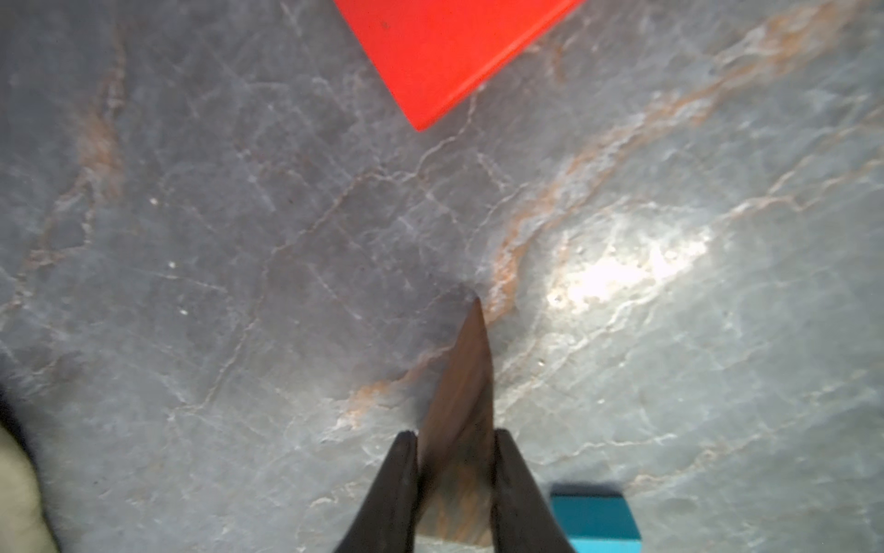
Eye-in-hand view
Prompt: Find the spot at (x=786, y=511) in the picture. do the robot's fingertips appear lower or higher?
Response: higher

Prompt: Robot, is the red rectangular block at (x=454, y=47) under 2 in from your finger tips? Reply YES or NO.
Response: NO

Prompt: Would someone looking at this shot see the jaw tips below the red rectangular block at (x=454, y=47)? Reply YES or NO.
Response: YES

